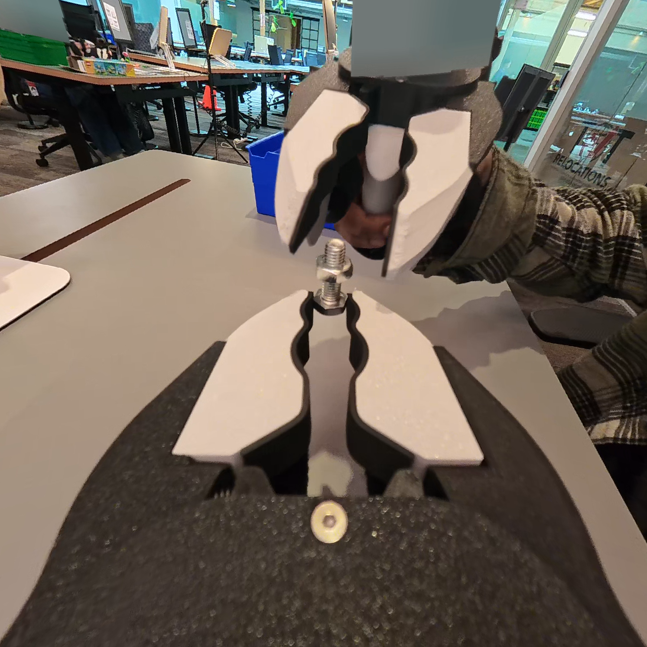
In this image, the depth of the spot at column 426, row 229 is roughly 106 millimeters.
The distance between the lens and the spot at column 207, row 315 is 314 millimeters.
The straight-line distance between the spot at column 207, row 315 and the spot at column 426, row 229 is 262 millimeters.
